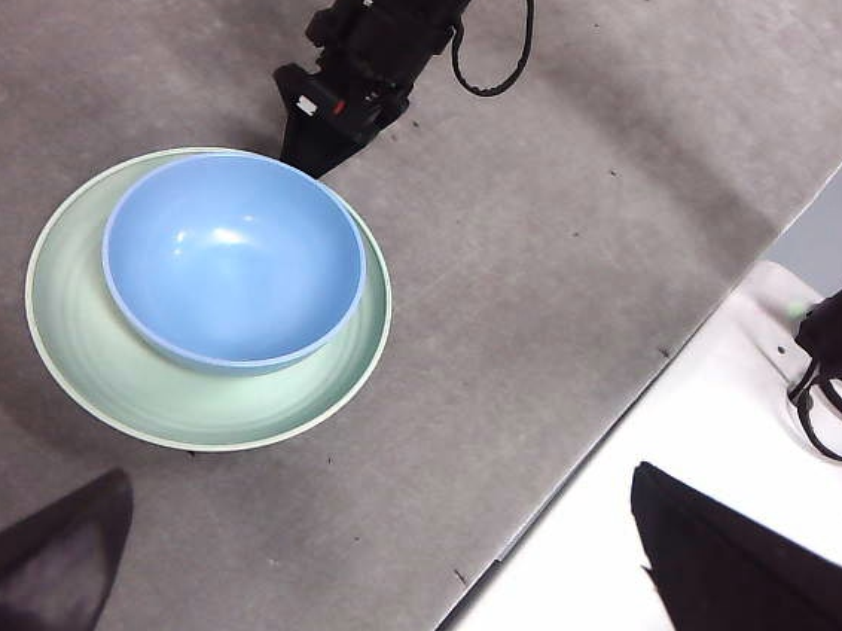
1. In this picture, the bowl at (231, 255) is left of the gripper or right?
Hmm, left.
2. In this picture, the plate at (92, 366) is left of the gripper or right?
Hmm, left.
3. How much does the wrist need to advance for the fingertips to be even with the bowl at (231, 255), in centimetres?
About 28.1 centimetres, forward only.
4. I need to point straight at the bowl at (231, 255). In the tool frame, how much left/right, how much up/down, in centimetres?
In the gripper's own frame, pointing the fingers straight at the bowl at (231, 255) calls for a shift of 9.1 centimetres to the left and 3.1 centimetres down.
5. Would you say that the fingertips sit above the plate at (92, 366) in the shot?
No.
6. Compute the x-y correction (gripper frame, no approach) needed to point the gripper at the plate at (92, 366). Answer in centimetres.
It's 14.7 centimetres to the left and 6.9 centimetres down.
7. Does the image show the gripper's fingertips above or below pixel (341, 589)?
The gripper's fingertips appear above pixel (341, 589) in the image.
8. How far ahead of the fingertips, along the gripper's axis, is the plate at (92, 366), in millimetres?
About 206 millimetres along the axis.
